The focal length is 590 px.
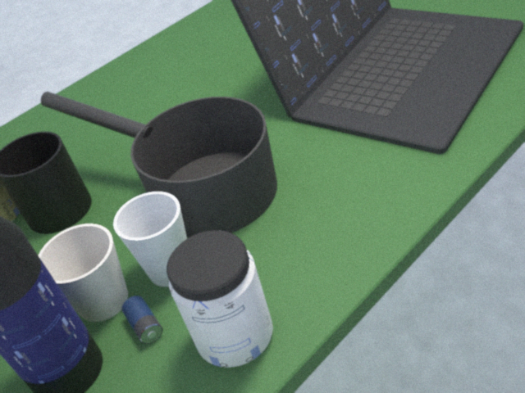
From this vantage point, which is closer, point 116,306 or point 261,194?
point 116,306

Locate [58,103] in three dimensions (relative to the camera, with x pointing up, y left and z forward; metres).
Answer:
(0.126, 0.276, 0.804)

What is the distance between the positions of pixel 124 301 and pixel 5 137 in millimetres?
477

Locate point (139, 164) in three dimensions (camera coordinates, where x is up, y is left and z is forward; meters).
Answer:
(0.040, 0.154, 0.743)

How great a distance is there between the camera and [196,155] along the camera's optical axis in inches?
33.02

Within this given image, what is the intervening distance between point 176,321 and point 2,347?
0.179m

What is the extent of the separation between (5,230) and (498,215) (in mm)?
1485

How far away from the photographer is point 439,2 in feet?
3.469

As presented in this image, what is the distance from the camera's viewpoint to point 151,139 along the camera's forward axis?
776mm

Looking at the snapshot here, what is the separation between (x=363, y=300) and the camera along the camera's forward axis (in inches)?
24.36

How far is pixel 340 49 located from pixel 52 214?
1.660 feet

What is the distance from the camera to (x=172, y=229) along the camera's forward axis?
24.62 inches

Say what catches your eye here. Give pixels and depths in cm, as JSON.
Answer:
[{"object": "jar", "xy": [220, 297], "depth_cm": 51.5}, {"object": "battery", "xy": [142, 319], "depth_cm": 61.9}]

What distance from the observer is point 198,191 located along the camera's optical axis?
67.3 cm

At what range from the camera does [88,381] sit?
59.5cm

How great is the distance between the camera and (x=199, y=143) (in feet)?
2.718

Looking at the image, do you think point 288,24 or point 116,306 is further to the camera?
point 288,24

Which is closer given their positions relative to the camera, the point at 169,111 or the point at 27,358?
the point at 27,358
